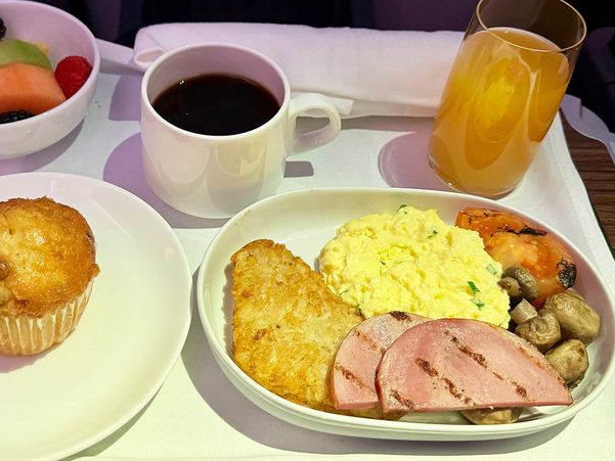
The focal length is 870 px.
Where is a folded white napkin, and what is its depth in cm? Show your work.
Location: (334, 62)
Edges: (137, 35), (447, 75)
Size in the image = √((447 − 137)² + (75 − 35)²) = 313 px
True size ≈ 19.9 cm
Distance from the camera = focal length × true size ÷ size in the image = 870 × 19.9 ÷ 313 = 55.3 cm
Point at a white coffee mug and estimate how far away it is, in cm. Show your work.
Location: (224, 155)
Edges: (142, 166), (326, 98)
Size in the image = √((326 − 142)² + (166 − 98)²) = 196 px
True size ≈ 11.0 cm
Distance from the camera = focal length × true size ÷ size in the image = 870 × 11.0 ÷ 196 = 48.8 cm
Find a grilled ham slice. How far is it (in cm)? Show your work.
Location: (465, 370)
Edges: (379, 366), (559, 376)
Size in the image = √((559 − 379)² + (376 − 366)²) = 180 px
True size ≈ 8.5 cm
Distance from the camera = focal length × true size ÷ size in the image = 870 × 8.5 ÷ 180 = 41.1 cm
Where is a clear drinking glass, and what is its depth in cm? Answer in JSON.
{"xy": [503, 90], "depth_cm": 48.6}
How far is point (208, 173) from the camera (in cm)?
47.6
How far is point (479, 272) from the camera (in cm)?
45.8
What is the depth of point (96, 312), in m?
0.464
